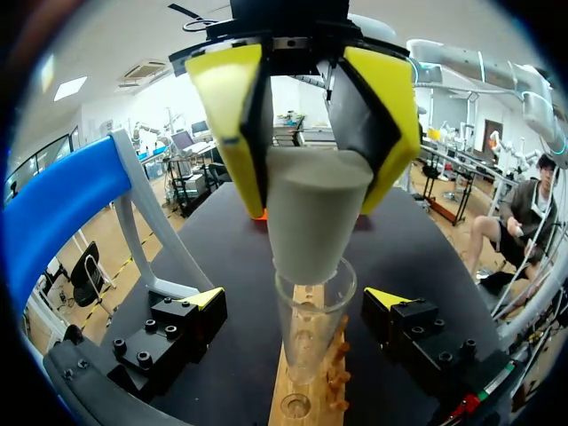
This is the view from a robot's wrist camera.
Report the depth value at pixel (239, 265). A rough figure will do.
Approximately 33 centimeters.

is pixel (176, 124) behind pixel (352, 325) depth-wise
Yep.

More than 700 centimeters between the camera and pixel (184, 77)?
Nope.

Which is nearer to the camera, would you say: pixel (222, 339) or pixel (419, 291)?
I'd say pixel (222, 339).

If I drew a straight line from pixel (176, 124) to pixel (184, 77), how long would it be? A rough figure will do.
Straight line: 285 centimeters.

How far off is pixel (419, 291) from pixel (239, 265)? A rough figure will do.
Close to 33 centimeters.

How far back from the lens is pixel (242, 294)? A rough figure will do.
Estimated at 28 centimeters.

